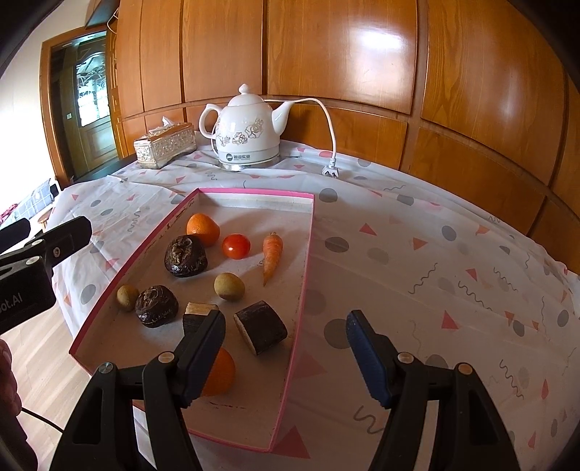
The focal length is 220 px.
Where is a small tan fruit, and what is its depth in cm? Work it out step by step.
Location: (228, 287)
Edge pixels: (215, 279), (243, 294)
Span in the image = √((243 - 215)² + (294 - 279)²) = 32 px
Physical span ≈ 2.9 cm
Depth = focal length · physical span / span in the image = 220 · 2.9 / 32 = 19.9 cm
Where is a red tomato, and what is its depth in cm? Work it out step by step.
Location: (236, 244)
Edge pixels: (222, 246), (250, 246)
Span in the image = 250 - 222 = 28 px
Physical span ≈ 3.1 cm
Depth = focal length · physical span / span in the image = 220 · 3.1 / 28 = 24.4 cm
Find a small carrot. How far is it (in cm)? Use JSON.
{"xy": [272, 246], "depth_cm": 23.2}
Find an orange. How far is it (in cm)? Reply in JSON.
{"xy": [202, 226], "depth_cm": 23.2}
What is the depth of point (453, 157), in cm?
33.5
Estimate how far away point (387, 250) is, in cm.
26.6
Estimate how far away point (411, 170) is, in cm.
40.7
